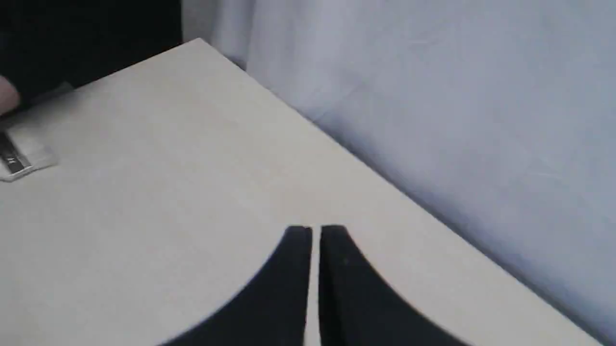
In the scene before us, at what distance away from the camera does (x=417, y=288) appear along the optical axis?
0.658 m

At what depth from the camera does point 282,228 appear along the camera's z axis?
0.681 m

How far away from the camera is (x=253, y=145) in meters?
0.785

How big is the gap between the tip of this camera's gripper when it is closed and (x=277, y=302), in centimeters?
4.5

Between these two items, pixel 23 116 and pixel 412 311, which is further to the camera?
pixel 23 116

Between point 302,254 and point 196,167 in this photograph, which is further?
point 196,167

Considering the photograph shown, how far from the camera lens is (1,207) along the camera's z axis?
2.020 feet

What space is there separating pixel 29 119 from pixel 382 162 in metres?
0.619

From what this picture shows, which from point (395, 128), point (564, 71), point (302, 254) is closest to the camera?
point (302, 254)

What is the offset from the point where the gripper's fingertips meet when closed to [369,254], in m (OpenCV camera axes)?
(0.094, 0.119, 0.559)

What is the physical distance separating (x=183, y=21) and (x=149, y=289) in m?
0.677

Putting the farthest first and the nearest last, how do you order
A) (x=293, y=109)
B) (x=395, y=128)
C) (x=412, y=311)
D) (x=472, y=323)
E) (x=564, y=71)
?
(x=293, y=109) → (x=395, y=128) → (x=472, y=323) → (x=564, y=71) → (x=412, y=311)

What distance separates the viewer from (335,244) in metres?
0.103

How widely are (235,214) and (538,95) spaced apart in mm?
463

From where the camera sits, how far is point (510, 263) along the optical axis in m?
0.719

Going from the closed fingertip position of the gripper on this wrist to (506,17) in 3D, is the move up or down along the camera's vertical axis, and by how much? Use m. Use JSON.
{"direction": "up", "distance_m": 0.209}

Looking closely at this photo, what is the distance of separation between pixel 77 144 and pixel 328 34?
1.503 feet

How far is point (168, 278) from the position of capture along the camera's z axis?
1.948 feet

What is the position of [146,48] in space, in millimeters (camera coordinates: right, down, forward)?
(-356, -250, 948)

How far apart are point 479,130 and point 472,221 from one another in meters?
0.173

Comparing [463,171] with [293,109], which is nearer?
[463,171]

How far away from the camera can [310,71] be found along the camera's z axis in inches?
32.23

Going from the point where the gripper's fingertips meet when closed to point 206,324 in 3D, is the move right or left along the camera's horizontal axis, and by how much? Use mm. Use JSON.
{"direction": "left", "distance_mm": 18}

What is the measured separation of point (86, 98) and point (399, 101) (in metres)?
0.555

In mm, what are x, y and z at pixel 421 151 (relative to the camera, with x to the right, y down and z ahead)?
(193, -19, 736)

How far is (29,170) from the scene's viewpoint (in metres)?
0.662

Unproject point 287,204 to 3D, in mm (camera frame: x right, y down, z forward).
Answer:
(-36, 69, 713)
